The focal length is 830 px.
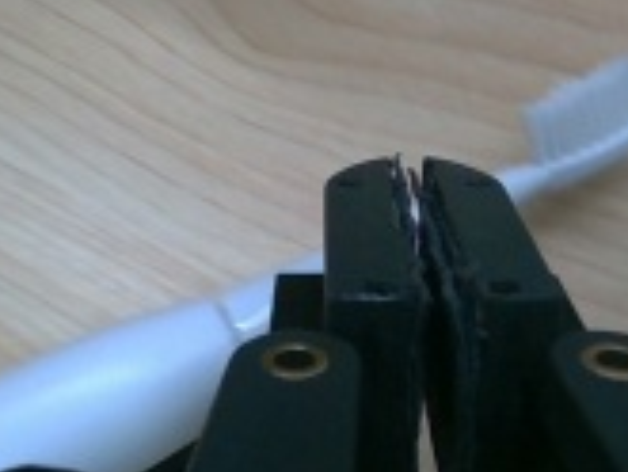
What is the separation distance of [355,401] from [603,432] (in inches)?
0.74

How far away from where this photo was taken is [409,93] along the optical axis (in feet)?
0.535

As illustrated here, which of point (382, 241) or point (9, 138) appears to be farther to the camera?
point (9, 138)

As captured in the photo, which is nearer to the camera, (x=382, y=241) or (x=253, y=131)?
(x=382, y=241)

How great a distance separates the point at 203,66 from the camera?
17.1cm

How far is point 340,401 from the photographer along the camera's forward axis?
66 mm

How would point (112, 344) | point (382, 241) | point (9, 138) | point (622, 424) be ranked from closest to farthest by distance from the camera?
point (622, 424) → point (382, 241) → point (112, 344) → point (9, 138)

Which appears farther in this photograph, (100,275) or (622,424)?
(100,275)

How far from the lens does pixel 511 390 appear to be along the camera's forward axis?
2.97 inches

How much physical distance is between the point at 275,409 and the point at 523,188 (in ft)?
0.305

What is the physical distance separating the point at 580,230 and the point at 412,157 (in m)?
0.033

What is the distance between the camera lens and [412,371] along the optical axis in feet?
0.258

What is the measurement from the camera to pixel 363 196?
96 mm

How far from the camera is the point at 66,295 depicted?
15.0 centimetres

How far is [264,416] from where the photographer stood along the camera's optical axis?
6.5 centimetres

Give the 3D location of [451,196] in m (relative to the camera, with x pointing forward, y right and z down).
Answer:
(0.093, 0.016, -0.005)

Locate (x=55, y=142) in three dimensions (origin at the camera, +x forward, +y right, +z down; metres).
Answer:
(0.166, -0.051, -0.019)

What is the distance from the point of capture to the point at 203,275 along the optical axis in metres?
0.149

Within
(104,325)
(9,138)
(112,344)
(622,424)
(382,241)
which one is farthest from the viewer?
(9,138)

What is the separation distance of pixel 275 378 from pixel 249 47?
116 mm

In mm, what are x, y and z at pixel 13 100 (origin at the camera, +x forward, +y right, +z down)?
(172, -62, -28)

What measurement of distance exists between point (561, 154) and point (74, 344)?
0.091m
